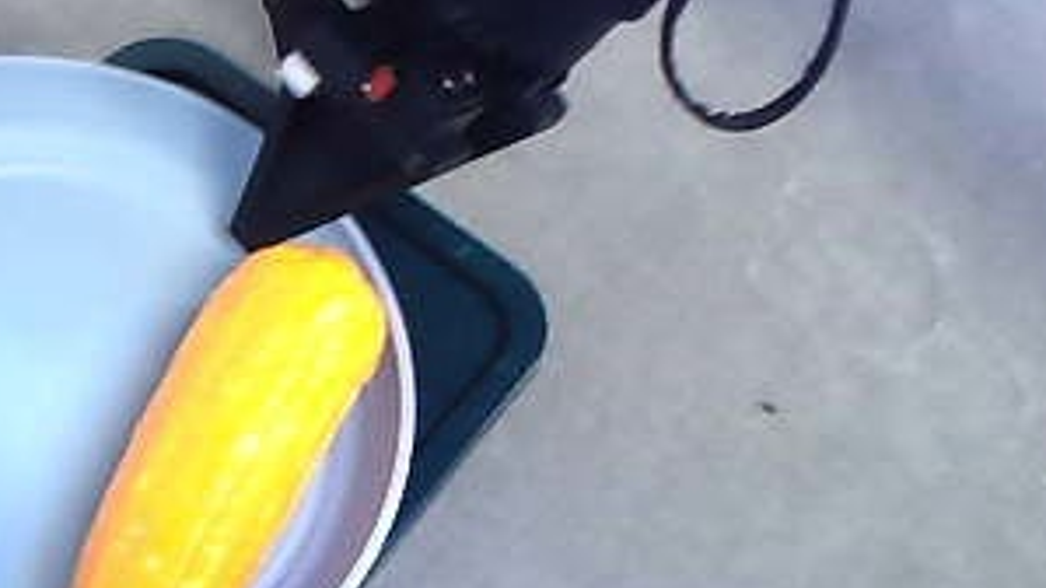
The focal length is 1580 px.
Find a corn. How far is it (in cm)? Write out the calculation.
Position in the image: (281, 351)
Endpoints: (131, 438), (286, 525)
Size in pixels = √((286 - 131)² + (525 - 438)²) = 178 px
True size ≈ 4.7 cm
Distance = focal length × true size / size in pixels = 1580 × 4.7 / 178 = 41.7 cm
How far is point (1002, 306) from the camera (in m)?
0.514
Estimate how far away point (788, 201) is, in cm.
52.1
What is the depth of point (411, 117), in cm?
40.7
